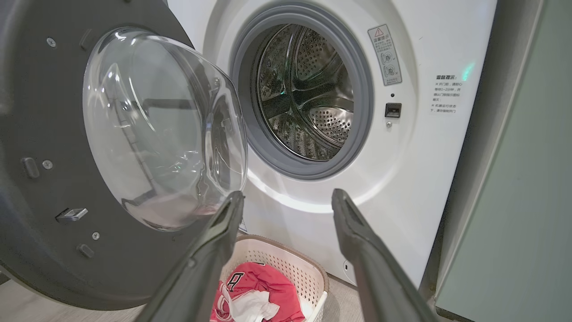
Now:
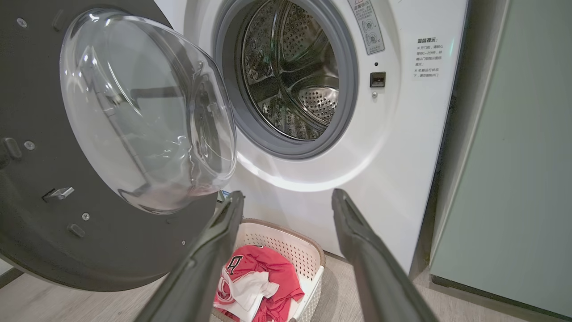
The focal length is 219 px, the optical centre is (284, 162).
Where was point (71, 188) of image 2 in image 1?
[85, 210]
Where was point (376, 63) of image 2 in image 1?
[392, 94]
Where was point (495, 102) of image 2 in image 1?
[512, 141]
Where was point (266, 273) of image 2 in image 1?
[267, 293]
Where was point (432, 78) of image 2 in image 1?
[449, 114]
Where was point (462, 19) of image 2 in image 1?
[483, 59]
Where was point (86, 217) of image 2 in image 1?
[96, 236]
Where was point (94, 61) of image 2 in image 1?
[116, 78]
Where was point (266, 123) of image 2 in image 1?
[275, 139]
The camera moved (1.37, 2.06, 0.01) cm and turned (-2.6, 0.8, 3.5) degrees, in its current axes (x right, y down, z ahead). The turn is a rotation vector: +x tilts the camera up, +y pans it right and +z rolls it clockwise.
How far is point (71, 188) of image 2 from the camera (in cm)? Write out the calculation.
In image 1: (85, 210)
Lens distortion: too large to triangulate
Estimated depth: about 19.6 cm
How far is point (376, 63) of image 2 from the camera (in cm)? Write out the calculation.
In image 1: (392, 94)
Lens distortion: small
With the camera's turn undone = (392, 94) rotated by (2.6, -0.8, -3.5) degrees = (385, 77)
Shift in y = 77 - 63 = 14 px
Pixels from centre = 77 - 162 = -85 px
Depth = (focal length * move down - pixels from centre * move ahead) / shift = (219 * 2.06 - (-85) * 0.01) / 14 = (451.14 - (-0.85)) / 14 = 451.99 / 14 = 32.3 cm
